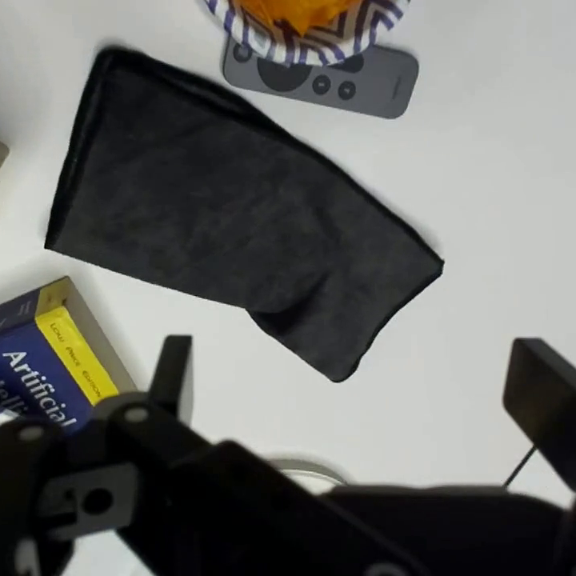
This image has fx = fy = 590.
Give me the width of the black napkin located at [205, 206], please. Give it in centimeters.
Approximately 14.0 cm.
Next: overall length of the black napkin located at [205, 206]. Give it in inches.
12.1 in end to end.
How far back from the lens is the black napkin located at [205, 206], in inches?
That's 17.1 in.
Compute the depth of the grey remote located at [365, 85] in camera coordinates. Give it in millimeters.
Roughly 418 mm from the viewpoint.
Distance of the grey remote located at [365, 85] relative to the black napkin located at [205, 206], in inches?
About 5.6 in, straight-line.
